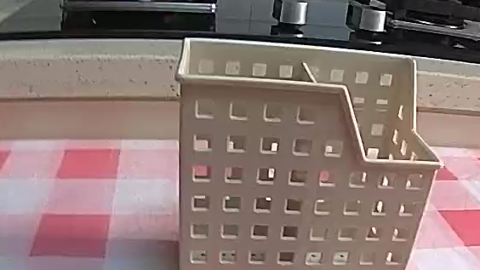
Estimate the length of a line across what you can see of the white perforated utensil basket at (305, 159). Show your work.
Real size ≈ 14.1 cm
Edge pixels: (180, 172), (437, 169)
Size in the image = √((437 - 180)² + (172 - 169)²) = 257 px
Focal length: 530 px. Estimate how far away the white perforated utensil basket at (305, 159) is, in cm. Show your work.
Depth = focal length · real size / size in the image = 530 · 14.1 / 257 = 29.1 cm
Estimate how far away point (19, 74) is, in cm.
44.1
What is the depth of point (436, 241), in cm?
41.5
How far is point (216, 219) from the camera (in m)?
0.29
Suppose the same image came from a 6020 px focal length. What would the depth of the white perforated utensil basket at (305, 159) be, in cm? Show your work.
Depth = focal length · real size / size in the image = 6020 · 14.1 / 257 = 330.3 cm
